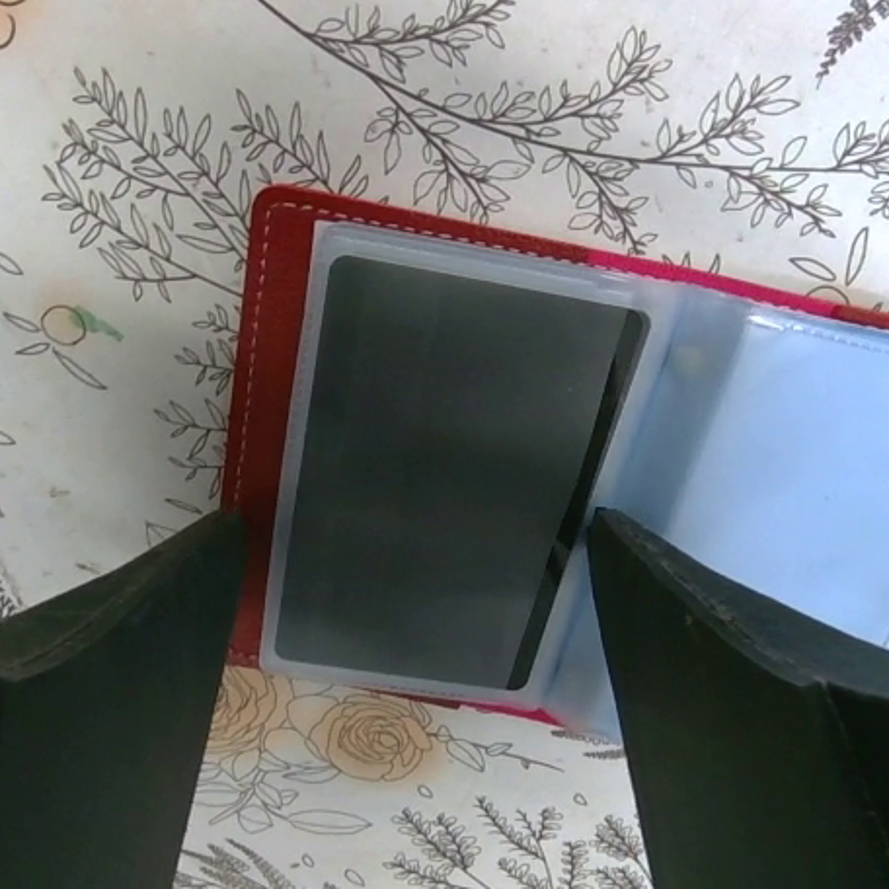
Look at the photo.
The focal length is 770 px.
Prompt: Swinging the camera to the left, is the maroon card holder at column 260, row 363 lost from view earlier or later than the middle of the current shot?
Response: later

Prompt: Would turning the camera left reduce the error in centring the maroon card holder at column 260, row 363?
Response: yes

